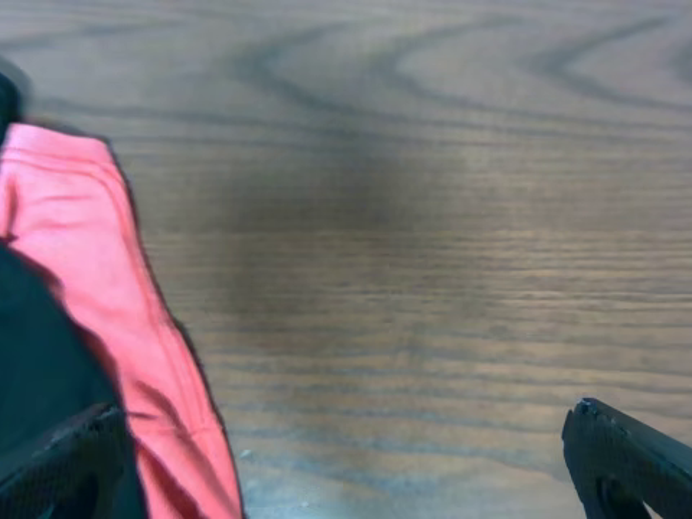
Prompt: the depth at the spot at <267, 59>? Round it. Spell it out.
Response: Thirty centimetres

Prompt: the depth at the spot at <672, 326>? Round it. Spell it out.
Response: Twenty-six centimetres

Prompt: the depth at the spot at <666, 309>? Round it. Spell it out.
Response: Twenty-six centimetres

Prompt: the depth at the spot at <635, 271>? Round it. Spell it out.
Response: Twenty-seven centimetres

